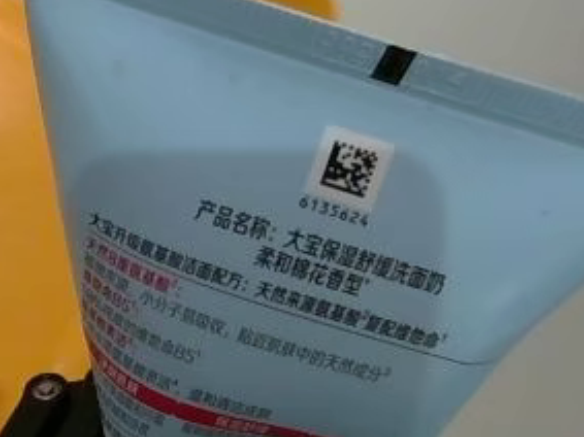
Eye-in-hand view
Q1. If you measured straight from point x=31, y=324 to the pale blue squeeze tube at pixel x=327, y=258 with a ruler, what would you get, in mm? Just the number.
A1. 258

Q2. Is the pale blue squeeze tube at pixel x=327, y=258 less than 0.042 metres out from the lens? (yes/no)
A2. no

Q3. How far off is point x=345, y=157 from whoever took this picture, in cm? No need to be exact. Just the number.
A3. 9

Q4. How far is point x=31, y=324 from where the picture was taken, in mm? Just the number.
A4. 328

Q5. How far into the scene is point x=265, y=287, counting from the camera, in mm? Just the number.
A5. 101

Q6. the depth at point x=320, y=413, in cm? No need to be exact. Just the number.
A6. 11

